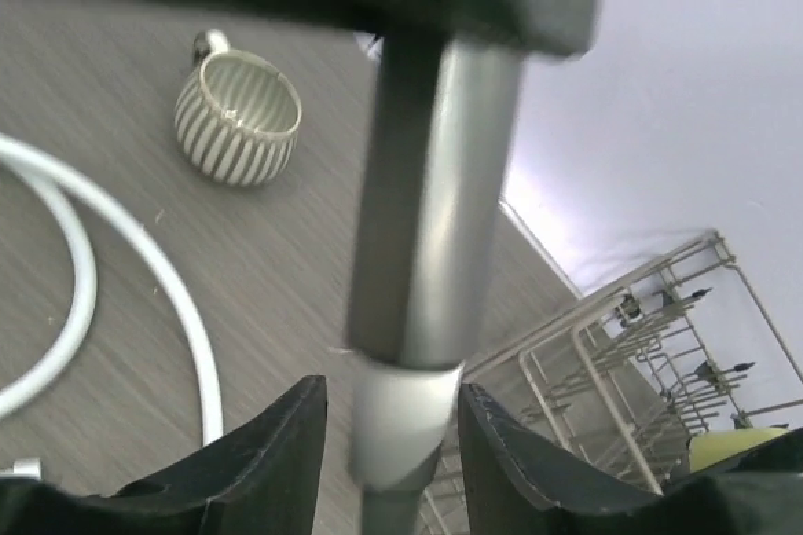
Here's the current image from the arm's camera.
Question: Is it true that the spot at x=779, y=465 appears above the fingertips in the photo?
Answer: no

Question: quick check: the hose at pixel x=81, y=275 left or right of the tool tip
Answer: left

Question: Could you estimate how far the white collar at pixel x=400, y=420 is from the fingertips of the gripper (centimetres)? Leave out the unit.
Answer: 3.9

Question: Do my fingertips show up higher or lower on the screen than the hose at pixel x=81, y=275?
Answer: lower

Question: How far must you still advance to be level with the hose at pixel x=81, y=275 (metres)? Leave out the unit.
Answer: 0.185

